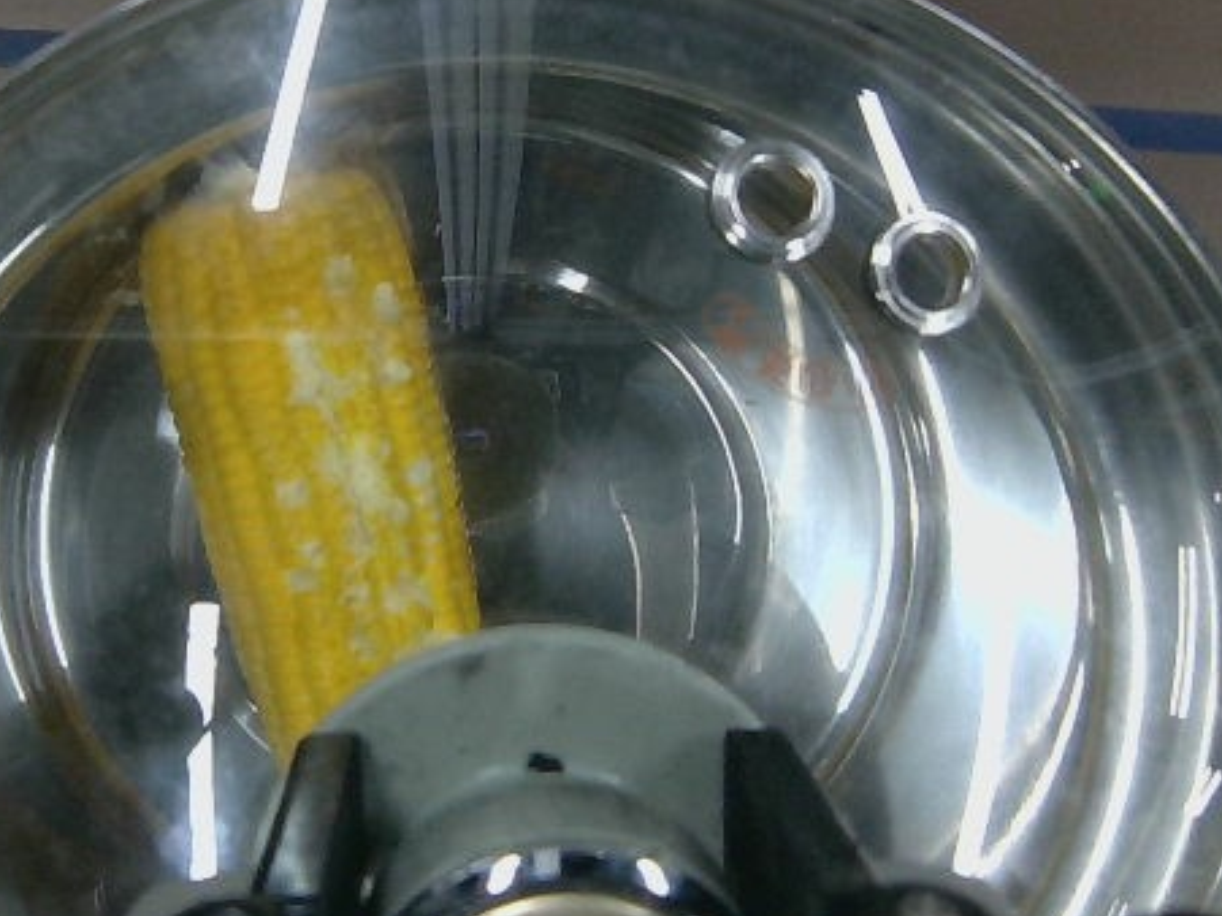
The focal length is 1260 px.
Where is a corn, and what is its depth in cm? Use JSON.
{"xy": [321, 456], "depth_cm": 22.9}
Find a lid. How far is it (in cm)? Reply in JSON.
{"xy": [930, 510], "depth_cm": 24.4}
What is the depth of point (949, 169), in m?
0.20
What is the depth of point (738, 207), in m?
0.22
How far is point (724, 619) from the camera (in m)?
0.28
